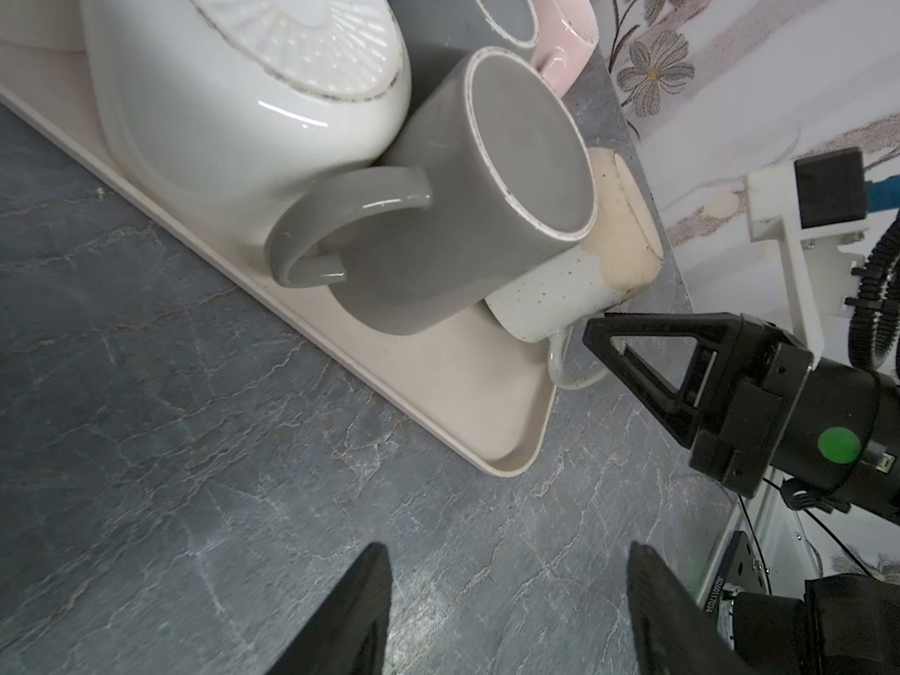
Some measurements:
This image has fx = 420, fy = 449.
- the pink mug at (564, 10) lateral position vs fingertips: right: 1.2 inches
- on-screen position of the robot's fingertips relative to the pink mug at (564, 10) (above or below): below
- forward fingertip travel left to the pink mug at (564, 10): 8.6 inches
